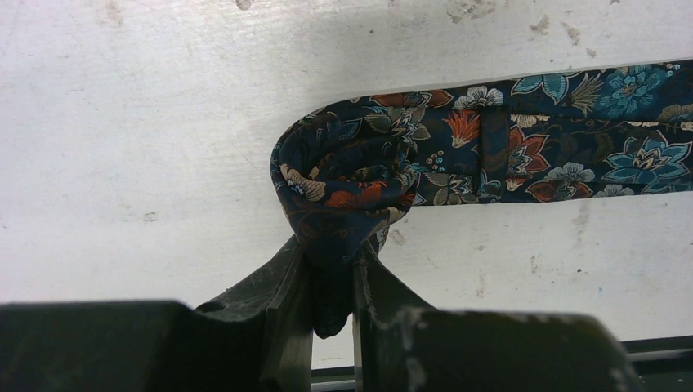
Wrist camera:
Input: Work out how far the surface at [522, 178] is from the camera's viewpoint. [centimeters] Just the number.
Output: 18.4
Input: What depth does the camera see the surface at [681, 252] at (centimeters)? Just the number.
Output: 22.0
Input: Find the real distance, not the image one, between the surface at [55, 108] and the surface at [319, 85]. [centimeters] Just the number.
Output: 13.2
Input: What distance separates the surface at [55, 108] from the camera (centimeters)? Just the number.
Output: 17.4
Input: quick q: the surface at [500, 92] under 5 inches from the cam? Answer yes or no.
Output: No
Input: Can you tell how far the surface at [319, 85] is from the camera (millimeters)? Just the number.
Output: 172
